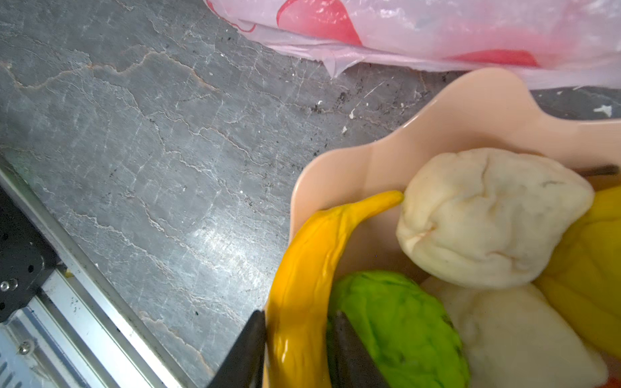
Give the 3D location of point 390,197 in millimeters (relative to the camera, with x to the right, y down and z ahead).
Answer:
(44, 2, 128)

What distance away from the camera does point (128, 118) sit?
0.665ft

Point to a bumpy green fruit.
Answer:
[392, 322]

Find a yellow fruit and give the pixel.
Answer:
[600, 270]

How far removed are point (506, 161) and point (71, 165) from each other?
33.6 centimetres

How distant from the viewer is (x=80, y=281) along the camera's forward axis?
19.4 centimetres

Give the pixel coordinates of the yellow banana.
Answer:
[305,270]

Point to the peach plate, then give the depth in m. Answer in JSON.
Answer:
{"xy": [479, 106], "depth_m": 0.122}

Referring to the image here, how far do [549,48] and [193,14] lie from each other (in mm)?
261

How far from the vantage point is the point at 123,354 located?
185 mm

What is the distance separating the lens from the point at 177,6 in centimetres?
20.8

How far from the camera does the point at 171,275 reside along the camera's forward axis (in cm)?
18.7

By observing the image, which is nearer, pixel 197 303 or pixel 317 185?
pixel 317 185

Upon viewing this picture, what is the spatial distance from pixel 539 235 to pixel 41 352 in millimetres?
371

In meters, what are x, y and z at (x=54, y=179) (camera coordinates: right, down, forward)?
(-0.246, -0.013, 0.204)

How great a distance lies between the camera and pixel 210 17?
20.4cm

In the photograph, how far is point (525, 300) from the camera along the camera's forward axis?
4.29 inches

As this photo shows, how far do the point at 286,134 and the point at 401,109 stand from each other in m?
0.095

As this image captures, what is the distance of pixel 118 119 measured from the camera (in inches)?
8.01

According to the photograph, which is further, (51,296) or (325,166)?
(51,296)

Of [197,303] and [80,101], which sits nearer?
[197,303]
